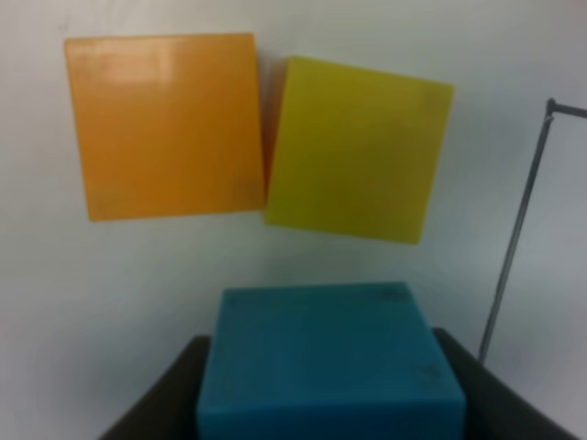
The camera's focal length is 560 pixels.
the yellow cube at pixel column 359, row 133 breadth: 4.2 cm
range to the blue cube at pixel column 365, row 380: 10.1 cm
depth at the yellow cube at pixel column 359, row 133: 13.5 cm
